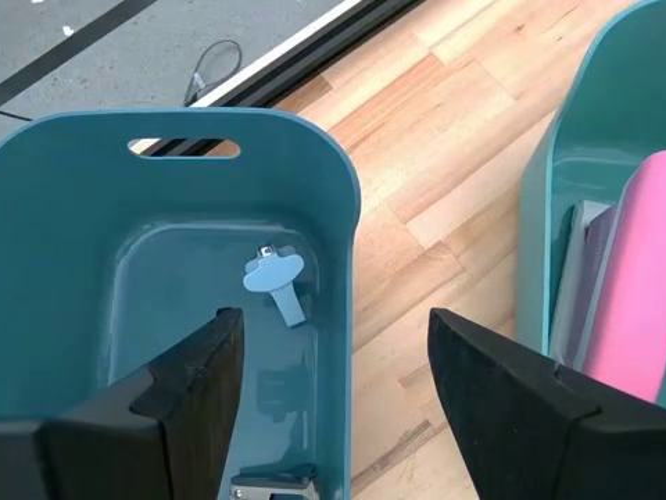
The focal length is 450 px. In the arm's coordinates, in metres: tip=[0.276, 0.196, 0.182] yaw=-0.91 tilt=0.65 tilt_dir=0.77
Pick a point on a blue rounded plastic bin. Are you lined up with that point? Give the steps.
Blue rounded plastic bin: at (17, 181)
Going straight down, the gripper lands at: (340, 362)
Offset right in the picture: about -0.160 m
Offset up in the picture: about 0.088 m
Picture right, in the arm's axes = (cos(yaw), sin(yaw)) = (cos(-0.91), sin(-0.91)) = (0.614, -0.790)
Picture up, in the arm's axes = (-sin(yaw), cos(yaw)) = (0.790, 0.614)
Move = offset right * picture right + offset up * picture up = -0.160 * (0.614, -0.790) + 0.088 * (0.790, 0.614) = (-0.029, 0.180) m
Goal = tip + move = (0.276, 0.196) + (-0.029, 0.180) = (0.247, 0.376) m
Length of the move = sqrt((-0.029)^2 + 0.180^2) = 0.182 m
Lined up (within 0.02 m)? 0.182 >= 0.02, so no
